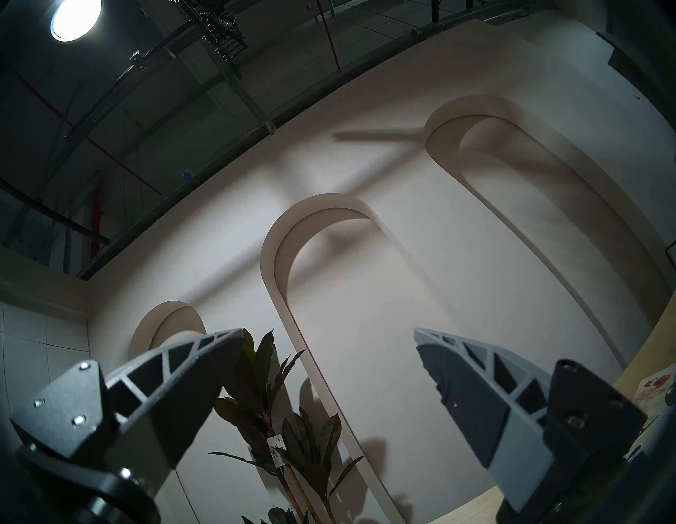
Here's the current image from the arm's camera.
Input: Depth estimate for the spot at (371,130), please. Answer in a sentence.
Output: The spot at (371,130) is at a depth of 1.77 metres.
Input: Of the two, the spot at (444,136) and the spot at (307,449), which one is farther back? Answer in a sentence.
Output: Of the spot at (444,136) and the spot at (307,449), the one with the larger depth is the spot at (444,136).
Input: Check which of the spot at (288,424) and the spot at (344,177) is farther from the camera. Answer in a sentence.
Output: Comparing the spot at (288,424) with the spot at (344,177), the object at greater depth is the spot at (344,177).
